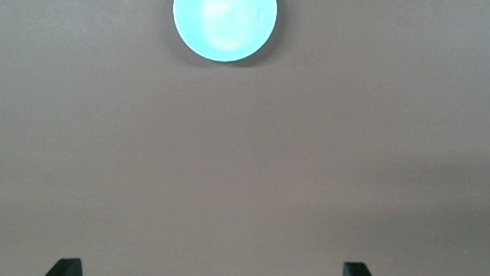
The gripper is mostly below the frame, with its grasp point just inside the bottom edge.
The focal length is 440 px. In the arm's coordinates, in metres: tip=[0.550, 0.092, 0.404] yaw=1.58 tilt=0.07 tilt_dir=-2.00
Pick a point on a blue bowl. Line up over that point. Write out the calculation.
Blue bowl: at (226, 6)
Going straight down, the gripper lands at: (254, 130)
Error right in the picture ≈ -0.034 m
Error up in the picture ≈ 0.155 m
Picture right, in the arm's axes = (cos(yaw), sin(yaw)) = (cos(1.58), sin(1.58)) = (-0.009, 1.000)
Picture up, in the arm's axes = (-sin(yaw), cos(yaw)) = (-1.000, -0.009)
Move = error right · picture right + error up · picture up = -0.034 · (-0.009, 1.000) + 0.155 · (-1.000, -0.009) = (-0.155, -0.035) m
Target = tip + move = (0.550, 0.092) + (-0.155, -0.035) = (0.395, 0.057) m
Distance to move = √((-0.155)² + (-0.035)²) = 0.159 m
Already lined up (within 0.02 m)? 0.159 ≥ 0.02, so no
